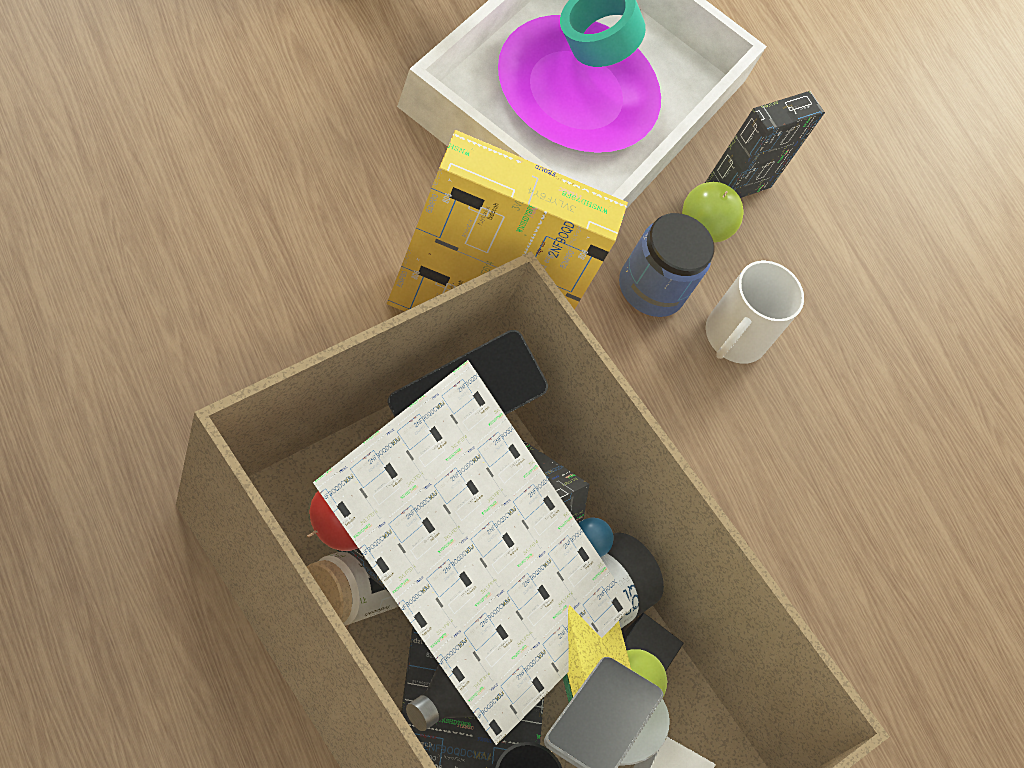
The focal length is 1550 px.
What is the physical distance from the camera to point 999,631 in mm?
1813

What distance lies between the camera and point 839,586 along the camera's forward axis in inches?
70.22

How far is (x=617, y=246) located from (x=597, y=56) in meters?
0.26

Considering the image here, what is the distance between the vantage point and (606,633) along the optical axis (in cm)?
151.9

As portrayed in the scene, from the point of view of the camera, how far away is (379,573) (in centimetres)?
139.4

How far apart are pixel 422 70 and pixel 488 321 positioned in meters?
0.37

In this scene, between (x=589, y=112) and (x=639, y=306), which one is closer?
(x=639, y=306)

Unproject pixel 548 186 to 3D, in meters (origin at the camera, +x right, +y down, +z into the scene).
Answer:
(0.038, -0.203, 1.589)

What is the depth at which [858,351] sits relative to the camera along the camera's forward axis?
6.400 feet

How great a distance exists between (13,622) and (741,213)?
0.98 m

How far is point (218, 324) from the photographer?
1726 mm

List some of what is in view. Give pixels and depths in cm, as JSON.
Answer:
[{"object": "plate", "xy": [577, 90], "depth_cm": 201.8}, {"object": "jar", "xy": [667, 264], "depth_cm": 179.8}]

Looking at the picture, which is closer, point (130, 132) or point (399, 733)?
point (399, 733)

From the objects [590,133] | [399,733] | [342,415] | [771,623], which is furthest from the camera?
[590,133]

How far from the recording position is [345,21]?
1.98 meters

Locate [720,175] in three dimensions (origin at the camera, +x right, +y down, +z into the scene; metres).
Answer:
(0.266, -0.266, 1.971)

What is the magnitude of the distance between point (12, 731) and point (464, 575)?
45.6 cm

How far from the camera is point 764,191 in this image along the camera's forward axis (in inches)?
80.02
